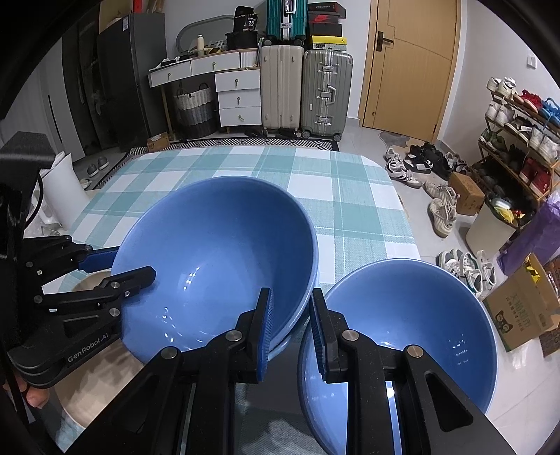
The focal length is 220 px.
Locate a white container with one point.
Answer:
(63, 189)

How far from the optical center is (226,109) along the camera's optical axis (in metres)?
1.552

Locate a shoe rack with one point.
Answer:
(518,140)

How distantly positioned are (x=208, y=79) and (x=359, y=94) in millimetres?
1510

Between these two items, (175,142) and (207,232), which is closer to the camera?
(207,232)

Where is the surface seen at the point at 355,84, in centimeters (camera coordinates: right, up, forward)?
(66.1, 157.8, 167.4)

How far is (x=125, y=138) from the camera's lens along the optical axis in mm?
1680

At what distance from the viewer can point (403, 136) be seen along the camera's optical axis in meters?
1.959

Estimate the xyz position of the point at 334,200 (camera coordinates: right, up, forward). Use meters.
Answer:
(0.077, 0.070, 0.364)

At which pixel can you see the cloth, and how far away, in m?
[350,210], 0.349 m

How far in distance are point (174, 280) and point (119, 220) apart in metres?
0.274

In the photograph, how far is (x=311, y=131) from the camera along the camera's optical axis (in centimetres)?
164.7

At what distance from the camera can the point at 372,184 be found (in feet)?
1.334

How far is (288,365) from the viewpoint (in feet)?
0.633

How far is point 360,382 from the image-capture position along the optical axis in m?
0.054

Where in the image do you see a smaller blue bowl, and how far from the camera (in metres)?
[413, 322], 0.180 metres

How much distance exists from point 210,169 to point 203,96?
5.418 ft

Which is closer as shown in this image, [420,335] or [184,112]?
[420,335]

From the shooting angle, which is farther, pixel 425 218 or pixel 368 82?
pixel 368 82

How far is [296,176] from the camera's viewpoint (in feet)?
1.353

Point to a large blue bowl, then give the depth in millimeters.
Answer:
(217, 245), 225 millimeters

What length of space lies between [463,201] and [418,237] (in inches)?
21.20

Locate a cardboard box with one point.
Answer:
[521, 308]
